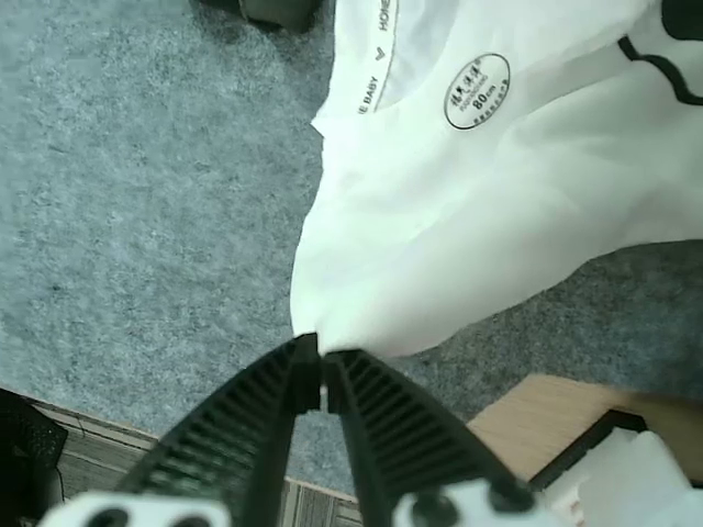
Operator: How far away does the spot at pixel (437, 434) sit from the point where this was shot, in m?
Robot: Around 0.092 m.
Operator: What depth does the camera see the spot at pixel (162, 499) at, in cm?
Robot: About 7.7 cm.
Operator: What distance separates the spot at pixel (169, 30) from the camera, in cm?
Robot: Roughly 24.8 cm.
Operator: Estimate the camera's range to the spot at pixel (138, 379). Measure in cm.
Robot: Close to 29.5 cm.
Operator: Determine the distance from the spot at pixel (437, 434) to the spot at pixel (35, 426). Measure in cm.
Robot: Roughly 158.8 cm in a straight line.
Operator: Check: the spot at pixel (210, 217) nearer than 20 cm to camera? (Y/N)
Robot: N
